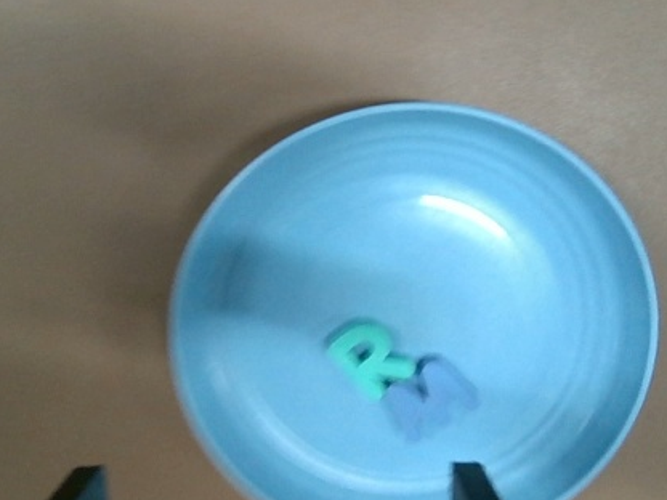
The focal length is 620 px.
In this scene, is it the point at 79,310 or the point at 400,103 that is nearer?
the point at 400,103

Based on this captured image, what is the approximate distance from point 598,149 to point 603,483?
0.518ft

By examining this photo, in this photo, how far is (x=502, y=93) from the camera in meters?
0.254

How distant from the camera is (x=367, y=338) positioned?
26.8 cm

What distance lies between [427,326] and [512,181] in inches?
2.81

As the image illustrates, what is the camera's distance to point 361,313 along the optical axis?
0.271 meters

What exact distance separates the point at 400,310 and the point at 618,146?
11.3 centimetres

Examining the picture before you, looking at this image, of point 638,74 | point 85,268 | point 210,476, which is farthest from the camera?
point 210,476

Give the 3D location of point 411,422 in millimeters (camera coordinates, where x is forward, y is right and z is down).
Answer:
(280, 35, 78)

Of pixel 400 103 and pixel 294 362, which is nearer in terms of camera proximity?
pixel 400 103

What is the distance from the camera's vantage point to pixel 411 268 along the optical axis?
26.6cm

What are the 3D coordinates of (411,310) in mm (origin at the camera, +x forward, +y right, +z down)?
(271, 34, 26)

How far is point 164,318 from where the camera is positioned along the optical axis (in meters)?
0.284

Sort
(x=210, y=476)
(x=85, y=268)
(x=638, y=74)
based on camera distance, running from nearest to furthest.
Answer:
(x=638, y=74) < (x=85, y=268) < (x=210, y=476)

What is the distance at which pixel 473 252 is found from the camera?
26.4cm

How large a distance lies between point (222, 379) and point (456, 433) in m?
0.109

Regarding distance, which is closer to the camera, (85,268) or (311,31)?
(311,31)

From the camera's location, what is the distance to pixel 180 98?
0.259m

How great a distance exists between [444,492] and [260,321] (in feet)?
0.385

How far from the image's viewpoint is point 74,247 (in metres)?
0.277

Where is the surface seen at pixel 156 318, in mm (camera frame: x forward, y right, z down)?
(284, -82, 31)

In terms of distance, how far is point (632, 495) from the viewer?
0.972 ft

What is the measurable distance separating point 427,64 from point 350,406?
15.2cm
